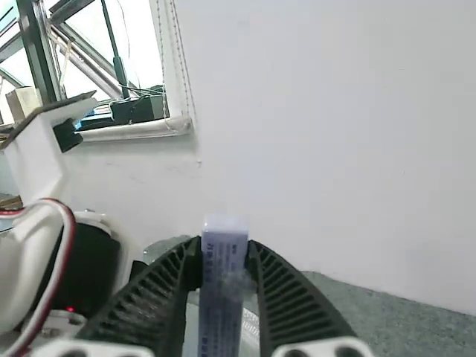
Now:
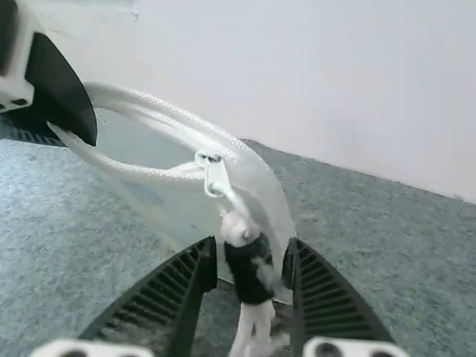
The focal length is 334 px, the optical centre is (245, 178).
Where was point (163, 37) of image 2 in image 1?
[223, 179]
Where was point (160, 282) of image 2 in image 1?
on the gripper
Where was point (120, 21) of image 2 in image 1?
[185, 168]
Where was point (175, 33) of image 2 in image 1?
[234, 175]
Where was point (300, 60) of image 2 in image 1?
[356, 194]
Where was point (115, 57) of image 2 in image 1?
[181, 197]
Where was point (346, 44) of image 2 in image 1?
[401, 178]
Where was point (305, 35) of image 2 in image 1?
[358, 171]
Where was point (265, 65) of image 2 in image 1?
[321, 199]
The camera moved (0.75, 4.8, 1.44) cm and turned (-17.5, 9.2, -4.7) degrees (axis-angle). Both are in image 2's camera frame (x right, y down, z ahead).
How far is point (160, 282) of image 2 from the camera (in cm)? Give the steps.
In image 1: it moves with the camera, so can't triangulate
Estimated depth: about 10.0 cm
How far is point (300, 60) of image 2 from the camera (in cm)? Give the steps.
In image 1: (356, 194)
Lens distortion: small
With the camera's turn undone = (356, 194) rotated by (17.5, -9.2, 4.7) degrees = (303, 98)
Shift in y = 98 - 60 = 38 px
Pixels from centre = 98 - 178 = -80 px
Depth = (focal length * move down - pixels from centre * move ahead) / shift = (334 * 4.8 - (-80) * 1.44) / 38 = (1603.2 - (-115.2)) / 38 = 1718.4 / 38 = 45.2 cm
